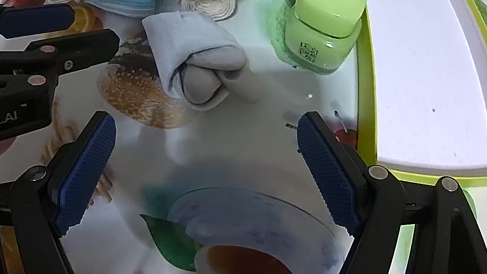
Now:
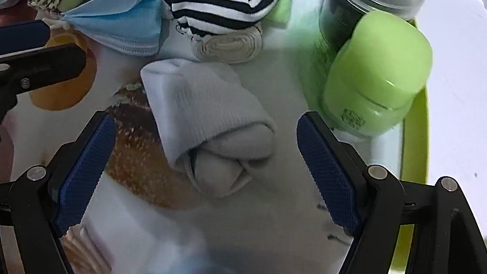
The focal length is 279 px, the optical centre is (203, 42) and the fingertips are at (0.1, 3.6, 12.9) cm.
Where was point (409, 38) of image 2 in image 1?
out of view
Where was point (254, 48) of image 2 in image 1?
[229, 7]
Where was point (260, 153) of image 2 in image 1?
[233, 65]
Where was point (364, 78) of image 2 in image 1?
[313, 14]
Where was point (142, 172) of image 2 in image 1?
[141, 102]
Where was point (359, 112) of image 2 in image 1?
[312, 43]
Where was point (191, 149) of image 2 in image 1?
[180, 65]
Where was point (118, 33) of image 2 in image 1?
out of view
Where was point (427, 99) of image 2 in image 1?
[371, 36]
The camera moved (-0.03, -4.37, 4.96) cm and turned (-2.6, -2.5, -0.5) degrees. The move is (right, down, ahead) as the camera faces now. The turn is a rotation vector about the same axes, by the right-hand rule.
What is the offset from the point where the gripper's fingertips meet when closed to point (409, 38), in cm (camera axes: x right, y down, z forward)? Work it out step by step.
In image 1: out of view, so can't triangulate
Depth by eye ≈ 11.6 cm
Right of the camera ≈ 10.7 cm
Down from the camera ≈ -0.2 cm
From the fingertips = (right, down, depth) - fingertips = (10.7, -0.2, 11.6) - (0.1, 3.6, 12.9) = (10.6, -3.8, -1.3) cm
Between the fingers? no
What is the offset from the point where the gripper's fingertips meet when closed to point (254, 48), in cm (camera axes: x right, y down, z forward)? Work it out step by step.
In image 1: (229, 7)
Lens distortion: small
Corrected for the turn = (229, 7) rotated by (2.6, 2.5, 0.5) degrees = (242, -6)
Shift in y = -6 - 48 = -54 px
Pixels from centre = -6 - 42 = -48 px
Depth = (focal length × move down - pixels from centre × move ahead) / shift = (279 × (-4.37) - (-48) × 4.96) / (-54) = (-1219.23 - (-238.08)) / (-54) = -981.15 / (-54) = 18.2 cm
Right of the camera = (x - centre x) × depth / focal length = (254 - 203) × 18.2 / 279 = 3.3 cm
Down from the camera = (y - centre y) × depth / focal length = (48 - 42) × 18.2 / 279 = 0.4 cm
From the fingertips = (right, down, depth) - fingertips = (3.3, 0.4, 18.2) - (0.1, 3.6, 12.9) = (3.2, -3.2, 5.3) cm
Between the fingers? no
